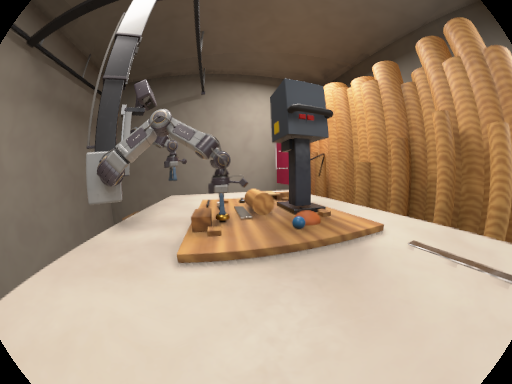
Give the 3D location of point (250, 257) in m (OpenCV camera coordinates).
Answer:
(-0.013, 0.153, 0.398)

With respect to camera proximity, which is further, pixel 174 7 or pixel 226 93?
pixel 226 93

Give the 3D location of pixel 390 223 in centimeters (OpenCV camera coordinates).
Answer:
(54.1, 12.7, 56.7)

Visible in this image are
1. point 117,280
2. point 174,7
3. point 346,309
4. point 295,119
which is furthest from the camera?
point 174,7

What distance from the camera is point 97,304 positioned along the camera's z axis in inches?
6.63

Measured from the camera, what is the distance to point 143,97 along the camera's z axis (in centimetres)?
63.5

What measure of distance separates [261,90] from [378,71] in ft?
7.867

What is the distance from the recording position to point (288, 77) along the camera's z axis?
119.34 inches

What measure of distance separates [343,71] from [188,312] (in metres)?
3.809

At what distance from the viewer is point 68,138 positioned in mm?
1354

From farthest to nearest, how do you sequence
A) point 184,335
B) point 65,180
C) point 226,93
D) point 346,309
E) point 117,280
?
point 226,93 > point 65,180 > point 117,280 > point 346,309 > point 184,335

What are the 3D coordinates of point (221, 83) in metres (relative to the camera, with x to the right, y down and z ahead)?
(-0.644, -2.026, 2.860)

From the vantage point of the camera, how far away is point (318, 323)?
184 millimetres

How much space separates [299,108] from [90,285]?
2.676ft

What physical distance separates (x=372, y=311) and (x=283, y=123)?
28.28 inches

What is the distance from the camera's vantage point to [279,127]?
30.35 inches

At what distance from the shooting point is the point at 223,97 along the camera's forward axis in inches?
114.26

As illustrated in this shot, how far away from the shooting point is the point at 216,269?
348 mm

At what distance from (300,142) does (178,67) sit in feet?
9.792

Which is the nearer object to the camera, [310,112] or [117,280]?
[117,280]

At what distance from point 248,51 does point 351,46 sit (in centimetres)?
160.7

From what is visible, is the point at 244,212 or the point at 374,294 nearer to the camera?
the point at 374,294

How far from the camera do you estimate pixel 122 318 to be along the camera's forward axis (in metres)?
0.162
